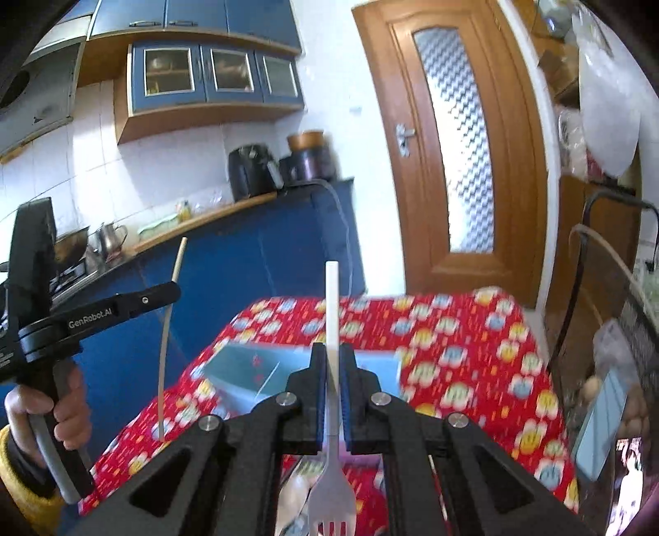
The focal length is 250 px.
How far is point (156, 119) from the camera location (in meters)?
0.719

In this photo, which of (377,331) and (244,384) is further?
(377,331)

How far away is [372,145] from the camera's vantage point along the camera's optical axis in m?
1.277

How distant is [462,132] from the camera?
0.969 meters

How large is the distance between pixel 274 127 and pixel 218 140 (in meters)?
0.498

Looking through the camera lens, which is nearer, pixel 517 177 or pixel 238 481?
pixel 238 481

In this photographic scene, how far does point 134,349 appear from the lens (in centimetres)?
57.5

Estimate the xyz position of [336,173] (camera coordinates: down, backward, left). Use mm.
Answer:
(-708, -1481, -39)

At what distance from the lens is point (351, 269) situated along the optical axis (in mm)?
1577

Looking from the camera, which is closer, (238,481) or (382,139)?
(238,481)

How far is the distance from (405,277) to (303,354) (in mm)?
1399

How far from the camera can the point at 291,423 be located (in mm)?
70

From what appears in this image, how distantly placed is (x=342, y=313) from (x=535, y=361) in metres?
0.348

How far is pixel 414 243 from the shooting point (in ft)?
4.588

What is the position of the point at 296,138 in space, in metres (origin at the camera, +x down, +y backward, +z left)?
(-0.842, -1.255, 0.194)

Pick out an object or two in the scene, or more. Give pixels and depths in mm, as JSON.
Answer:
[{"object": "white plastic fork", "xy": [332, 495], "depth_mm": 92}, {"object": "light blue utensil box", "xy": [247, 371], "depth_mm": 280}, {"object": "table", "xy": [453, 330], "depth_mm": 361}]

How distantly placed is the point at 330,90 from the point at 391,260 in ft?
3.816

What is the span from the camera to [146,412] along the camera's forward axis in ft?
0.966
